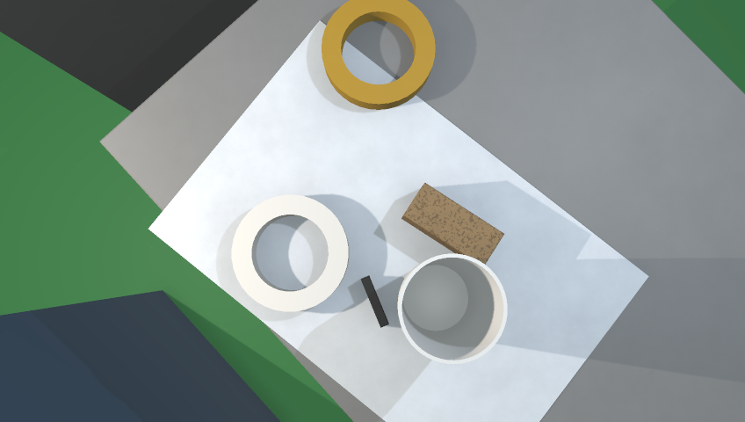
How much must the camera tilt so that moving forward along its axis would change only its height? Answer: 4 degrees
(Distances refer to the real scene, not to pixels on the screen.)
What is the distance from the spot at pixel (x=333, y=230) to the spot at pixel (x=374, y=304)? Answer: 8.3 centimetres
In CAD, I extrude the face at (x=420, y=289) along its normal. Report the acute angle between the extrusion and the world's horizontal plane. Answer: 90 degrees
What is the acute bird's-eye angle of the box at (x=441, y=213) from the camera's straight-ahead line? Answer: 59 degrees
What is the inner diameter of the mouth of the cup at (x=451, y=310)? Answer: 8.2 centimetres
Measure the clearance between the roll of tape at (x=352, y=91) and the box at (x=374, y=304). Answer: 17.2 centimetres
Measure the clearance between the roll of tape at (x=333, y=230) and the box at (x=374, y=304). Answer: 1.7 centimetres
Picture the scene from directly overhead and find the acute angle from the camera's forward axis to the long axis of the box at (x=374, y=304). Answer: 25 degrees
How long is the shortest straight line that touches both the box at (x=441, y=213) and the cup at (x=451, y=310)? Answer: 1.0 centimetres
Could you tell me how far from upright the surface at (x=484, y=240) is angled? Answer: 90 degrees
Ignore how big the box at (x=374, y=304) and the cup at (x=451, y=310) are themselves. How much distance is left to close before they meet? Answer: 1.6 centimetres
